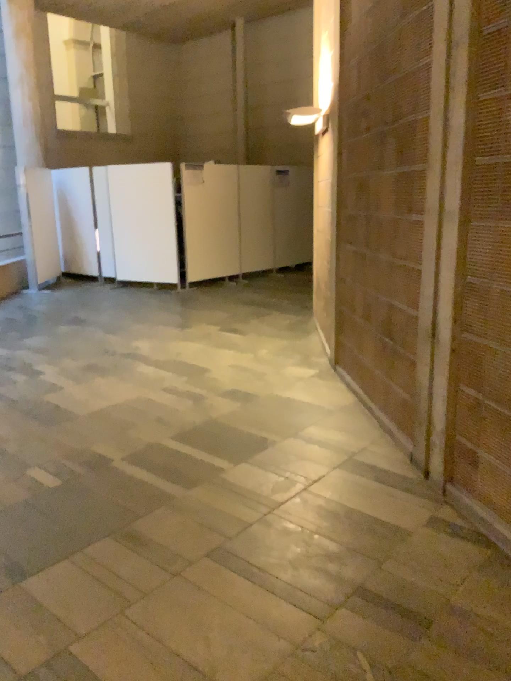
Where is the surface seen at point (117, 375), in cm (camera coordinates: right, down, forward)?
(-112, 34, 468)

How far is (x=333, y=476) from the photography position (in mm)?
3029

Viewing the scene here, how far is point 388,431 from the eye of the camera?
11.7 ft

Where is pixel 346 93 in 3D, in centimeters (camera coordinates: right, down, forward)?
(69, -180, 428)

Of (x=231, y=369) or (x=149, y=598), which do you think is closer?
(x=149, y=598)

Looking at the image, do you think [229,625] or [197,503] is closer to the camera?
[229,625]

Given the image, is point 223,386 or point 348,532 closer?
point 348,532

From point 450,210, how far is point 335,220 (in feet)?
7.09

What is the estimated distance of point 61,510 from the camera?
108 inches

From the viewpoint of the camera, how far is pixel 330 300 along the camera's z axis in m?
4.96

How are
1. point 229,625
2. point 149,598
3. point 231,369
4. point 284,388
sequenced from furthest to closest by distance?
point 231,369
point 284,388
point 149,598
point 229,625

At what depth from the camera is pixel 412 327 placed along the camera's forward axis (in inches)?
123

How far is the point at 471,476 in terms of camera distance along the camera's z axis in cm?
263

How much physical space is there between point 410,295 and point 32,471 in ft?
7.53

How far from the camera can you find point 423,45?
2766 mm

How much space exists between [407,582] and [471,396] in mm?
877

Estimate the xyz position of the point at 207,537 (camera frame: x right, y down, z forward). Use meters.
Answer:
(-0.21, 0.90, 2.51)

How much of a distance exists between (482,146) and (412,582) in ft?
5.84

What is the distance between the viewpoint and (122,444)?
3.45 m

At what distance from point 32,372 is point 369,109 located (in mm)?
3359

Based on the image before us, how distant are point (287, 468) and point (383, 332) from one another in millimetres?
1115

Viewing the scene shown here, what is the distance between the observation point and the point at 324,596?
2141 millimetres

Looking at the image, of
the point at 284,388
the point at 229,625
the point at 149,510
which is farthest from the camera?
the point at 284,388
